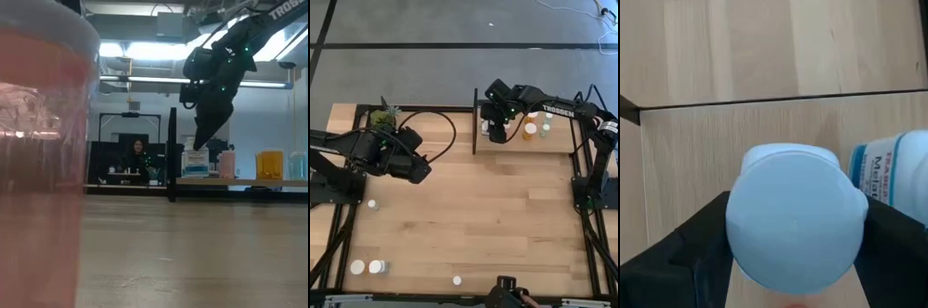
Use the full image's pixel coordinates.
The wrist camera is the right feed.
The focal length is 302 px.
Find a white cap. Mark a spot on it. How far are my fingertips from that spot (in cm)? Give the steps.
Where the fingertips would meet: pixel (787, 206), depth ≈ 10.9 cm
White cap: pixel (743, 241), depth ≈ 8.3 cm
Ahead = object depth - fingertip depth = 8.3 - 10.9 = -2.6 cm
Right of the fingertips ≈ -1.5 cm
Down from the fingertips ≈ 0.5 cm
Total distance = √(ahead² + right² + down²) = √((-2.6)² + (-1.5)² + 0.5²) = 3.0 cm
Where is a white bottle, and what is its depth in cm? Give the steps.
Position in the image: (793, 226)
Edge pixels: (727, 206), (862, 231)
Apparent size = √((862 - 727)² + (231 - 206)²) = 137 px
Real size ≈ 3.9 cm
Depth = focal length × real size / apparent size = 302 × 3.9 / 137 = 8.6 cm
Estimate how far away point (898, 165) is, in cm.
11.4
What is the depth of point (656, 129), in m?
0.17
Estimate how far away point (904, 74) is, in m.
0.22
